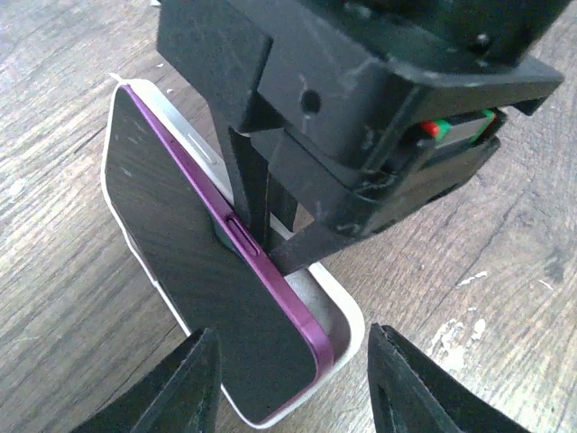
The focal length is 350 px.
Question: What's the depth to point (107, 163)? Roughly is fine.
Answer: ~177 millimetres

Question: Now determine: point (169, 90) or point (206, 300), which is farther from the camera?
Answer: point (169, 90)

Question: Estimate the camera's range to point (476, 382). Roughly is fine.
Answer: ~158 millimetres

